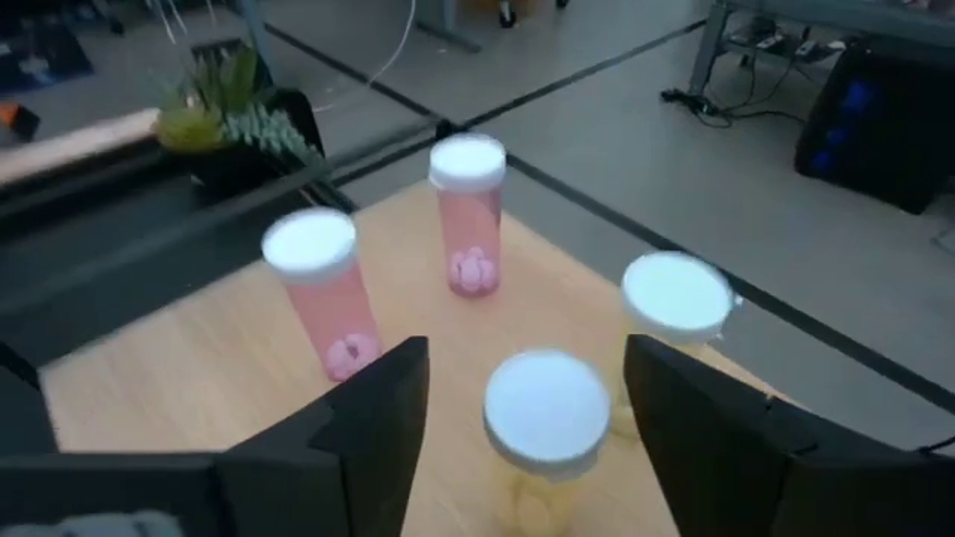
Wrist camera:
### the pink medicine bottle at pixel (469, 157) vs the white ribbed cap at pixel (309, 240), which is further away
[A] the pink medicine bottle
[B] the white ribbed cap
[A] the pink medicine bottle

### The pink medicine bottle at pixel (469, 157) width?
[A] 0.010 metres
[B] 0.022 metres
[C] 0.048 metres
[B] 0.022 metres

### Determine whether the white ribbed cap at pixel (309, 240) is narrower than 0.05 metres.
[A] Yes
[B] No
[A] Yes

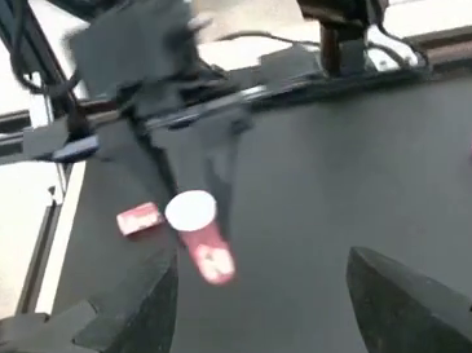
### The white cap at pixel (192, 207) width?
[A] 0.032 metres
[B] 0.018 metres
[A] 0.032 metres

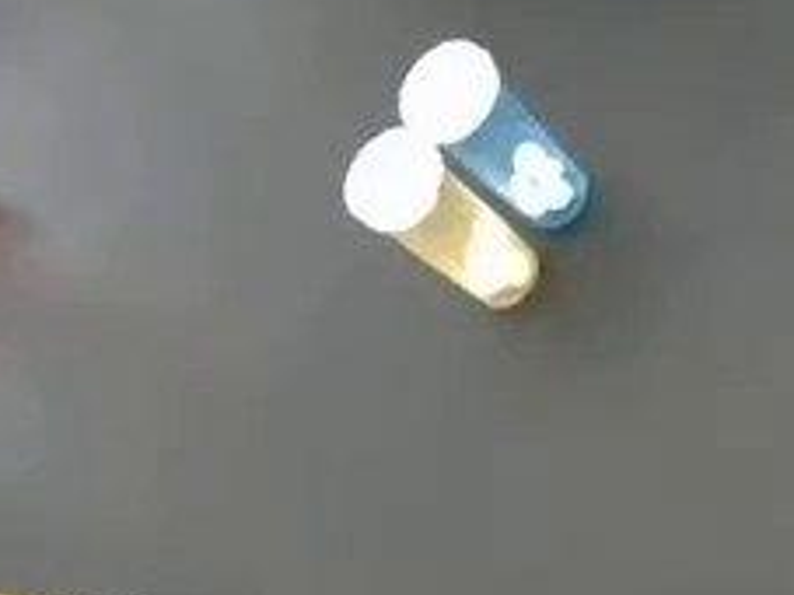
### The blue bottle width?
[A] 0.023 metres
[B] 0.043 metres
[A] 0.023 metres

